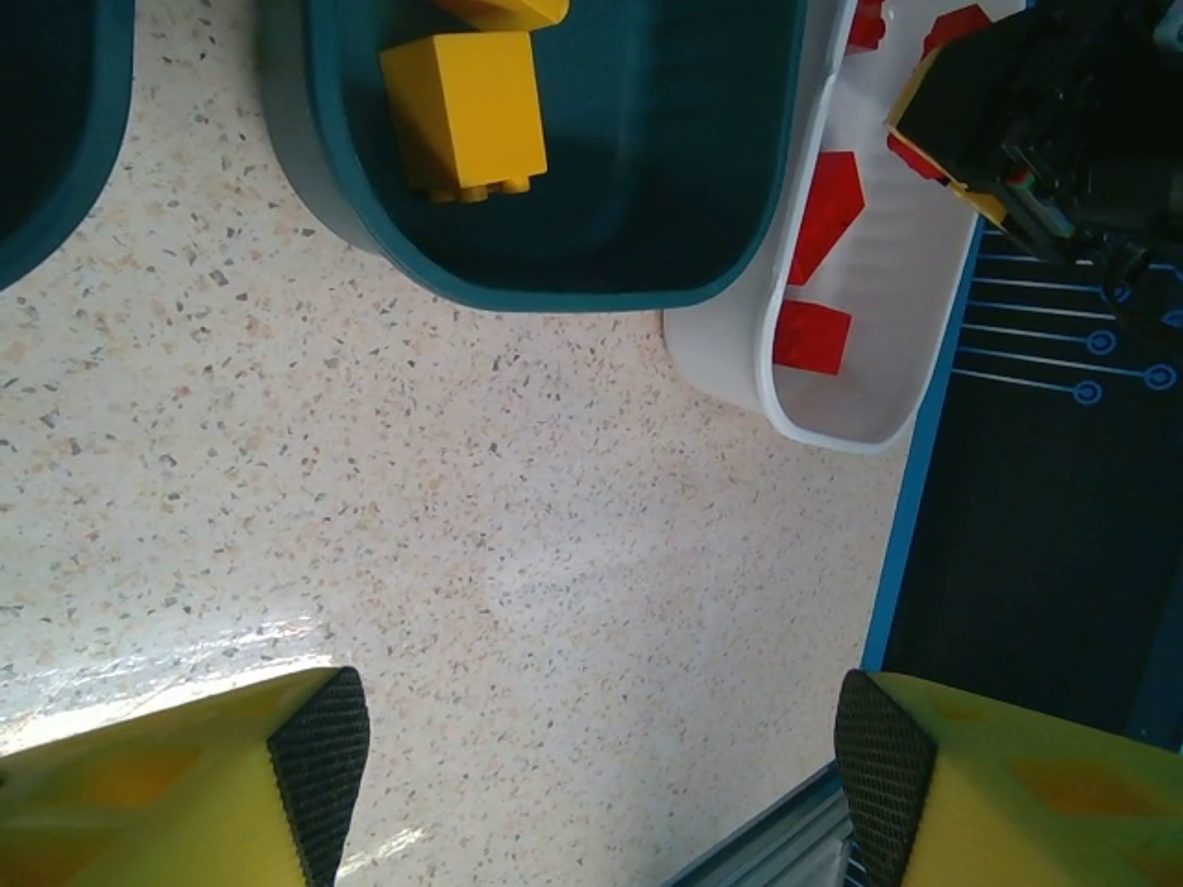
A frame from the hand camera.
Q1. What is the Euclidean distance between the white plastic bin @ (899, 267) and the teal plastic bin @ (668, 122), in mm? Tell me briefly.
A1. Somewhere around 187 millimeters.

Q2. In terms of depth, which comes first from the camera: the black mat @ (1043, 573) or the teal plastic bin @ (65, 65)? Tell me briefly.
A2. The closer one is the teal plastic bin.

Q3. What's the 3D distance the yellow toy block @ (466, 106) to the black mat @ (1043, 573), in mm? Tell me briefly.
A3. 556 millimeters

